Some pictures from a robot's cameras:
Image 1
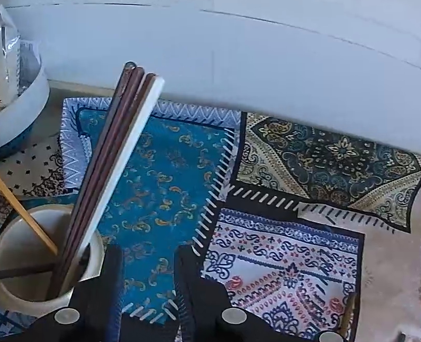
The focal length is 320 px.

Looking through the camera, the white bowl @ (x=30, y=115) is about 0.330 m away.
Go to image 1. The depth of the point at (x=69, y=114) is 0.378 m.
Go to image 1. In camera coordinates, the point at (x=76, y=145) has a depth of 0.360 m.
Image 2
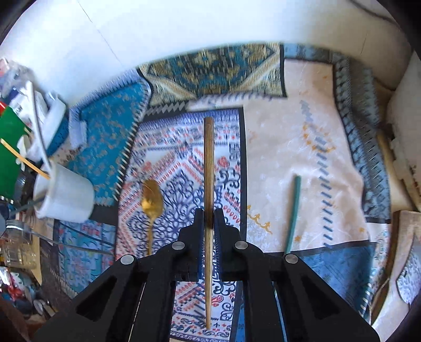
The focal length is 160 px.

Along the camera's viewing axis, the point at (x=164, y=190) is 0.202 m out.
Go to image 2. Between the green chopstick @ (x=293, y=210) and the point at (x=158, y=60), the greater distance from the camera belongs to the point at (x=158, y=60).
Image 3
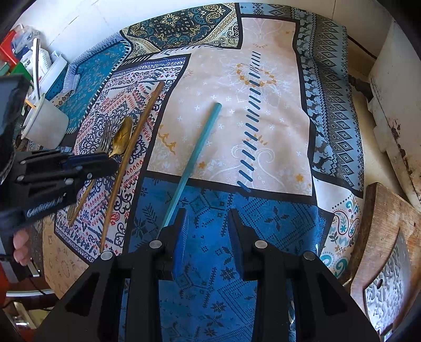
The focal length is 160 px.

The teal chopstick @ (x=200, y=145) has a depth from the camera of 0.157 m.
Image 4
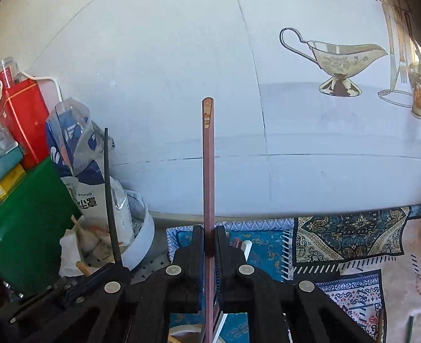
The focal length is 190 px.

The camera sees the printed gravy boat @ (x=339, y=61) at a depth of 0.151 m.
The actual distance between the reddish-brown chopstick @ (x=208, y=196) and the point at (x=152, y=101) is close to 0.191 m.
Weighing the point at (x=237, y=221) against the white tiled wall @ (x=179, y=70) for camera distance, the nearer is the white tiled wall @ (x=179, y=70).
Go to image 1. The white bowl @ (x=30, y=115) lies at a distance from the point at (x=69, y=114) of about 0.057 m.
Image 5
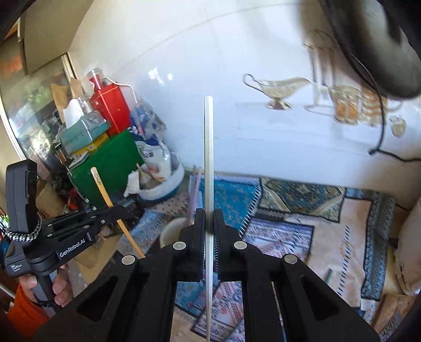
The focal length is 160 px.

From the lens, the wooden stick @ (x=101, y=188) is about 0.171 m away.
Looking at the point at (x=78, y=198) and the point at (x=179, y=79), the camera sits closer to the point at (x=179, y=79).
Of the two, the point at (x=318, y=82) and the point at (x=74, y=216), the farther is the point at (x=318, y=82).
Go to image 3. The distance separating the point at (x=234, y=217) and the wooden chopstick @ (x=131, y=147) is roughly 0.140 m.
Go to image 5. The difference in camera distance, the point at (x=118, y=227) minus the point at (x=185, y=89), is 0.079 m.
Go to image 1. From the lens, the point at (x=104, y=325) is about 0.075 m away.
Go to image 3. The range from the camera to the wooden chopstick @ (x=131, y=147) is 0.174 m.
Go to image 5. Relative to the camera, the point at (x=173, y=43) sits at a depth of 0.284 m.
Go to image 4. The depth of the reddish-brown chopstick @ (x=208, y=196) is 0.114 m.
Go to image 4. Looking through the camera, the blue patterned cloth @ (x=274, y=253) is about 0.306 m away.
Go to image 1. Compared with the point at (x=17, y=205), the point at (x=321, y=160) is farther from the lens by 0.155 m.
